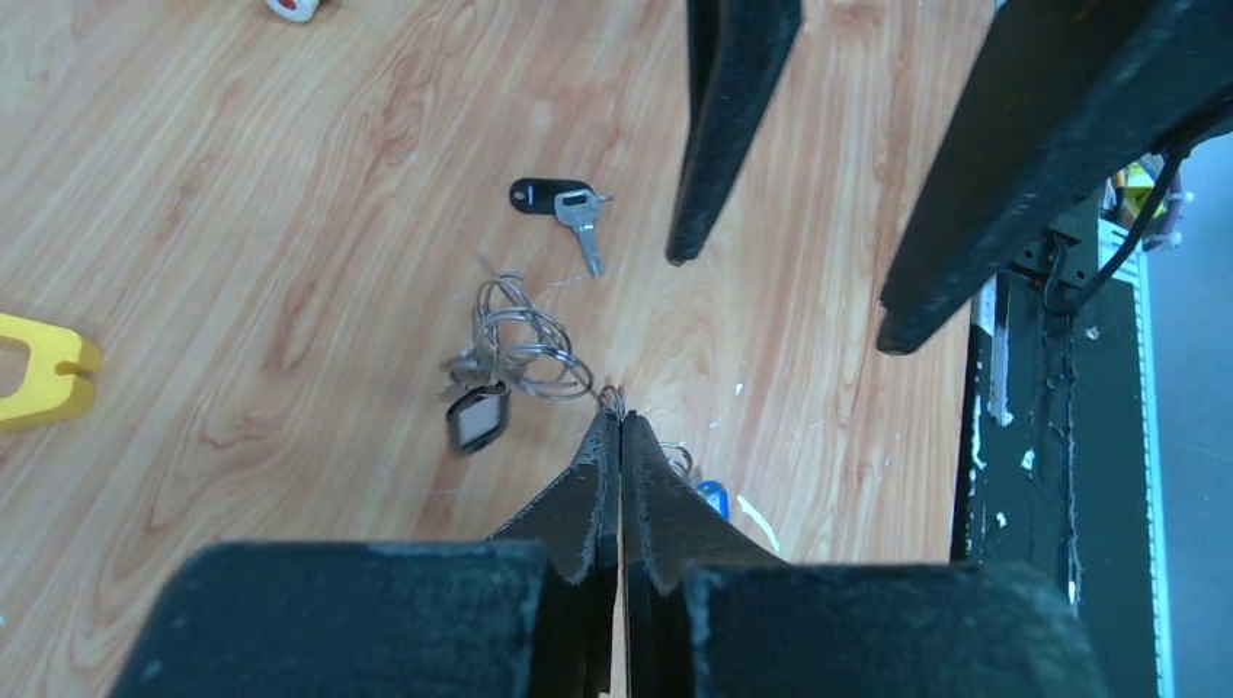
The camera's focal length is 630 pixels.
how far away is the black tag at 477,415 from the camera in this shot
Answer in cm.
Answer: 31cm
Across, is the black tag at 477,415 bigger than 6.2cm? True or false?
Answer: False
